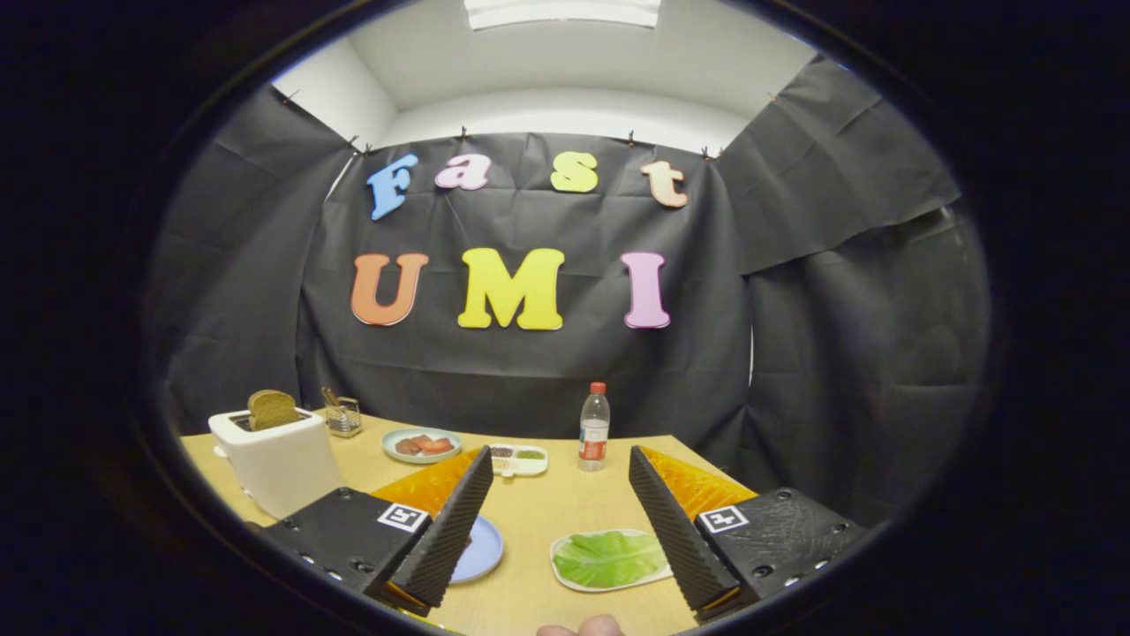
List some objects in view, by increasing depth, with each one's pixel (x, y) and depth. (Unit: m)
1. white divided sauce dish: [506, 463]; 0.543 m
2. plastic bottle: [595, 414]; 0.556 m
3. colorful foam letter: [365, 306]; 0.845 m
4. colorful foam letter: [386, 184]; 0.891 m
5. colorful foam letter: [534, 282]; 0.950 m
6. colorful foam letter: [468, 172]; 0.954 m
7. colorful foam letter: [646, 311]; 0.957 m
8. colorful foam letter: [575, 172]; 0.995 m
9. colorful foam letter: [662, 177]; 1.007 m

